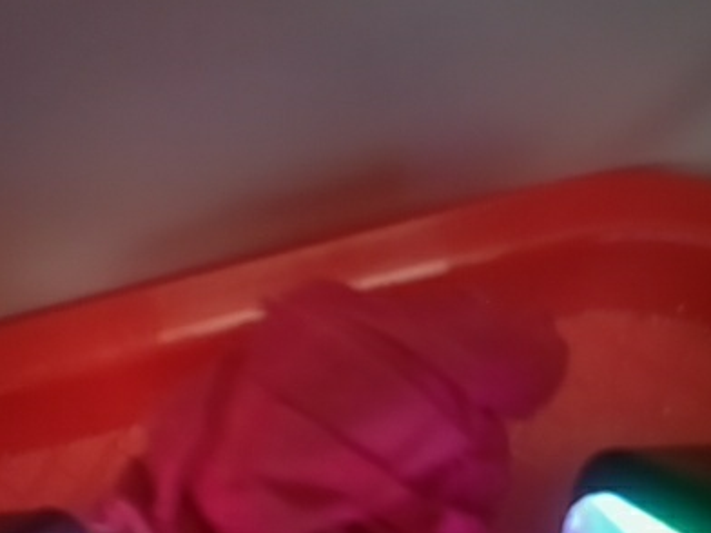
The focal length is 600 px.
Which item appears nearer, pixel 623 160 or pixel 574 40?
pixel 574 40

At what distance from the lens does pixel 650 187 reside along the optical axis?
92mm

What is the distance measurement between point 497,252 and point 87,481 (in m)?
0.075

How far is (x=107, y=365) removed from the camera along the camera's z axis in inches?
3.38

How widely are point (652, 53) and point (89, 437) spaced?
0.319ft

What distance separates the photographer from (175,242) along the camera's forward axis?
82mm

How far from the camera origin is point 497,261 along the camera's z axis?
3.55 inches

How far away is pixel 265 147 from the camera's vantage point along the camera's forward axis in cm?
6.9

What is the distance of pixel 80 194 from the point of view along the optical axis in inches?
2.67

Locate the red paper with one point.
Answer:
(343, 461)

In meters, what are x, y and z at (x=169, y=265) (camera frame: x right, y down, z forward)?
(-0.027, 0.000, 0.087)

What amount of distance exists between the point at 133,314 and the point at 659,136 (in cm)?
8.0

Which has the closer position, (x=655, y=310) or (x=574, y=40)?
(x=574, y=40)

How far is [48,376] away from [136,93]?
0.049 meters

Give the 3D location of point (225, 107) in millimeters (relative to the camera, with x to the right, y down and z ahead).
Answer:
(-13, -16, 62)

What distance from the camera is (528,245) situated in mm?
90

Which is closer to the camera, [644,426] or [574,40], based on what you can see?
[574,40]

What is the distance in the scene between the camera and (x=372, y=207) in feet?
0.283
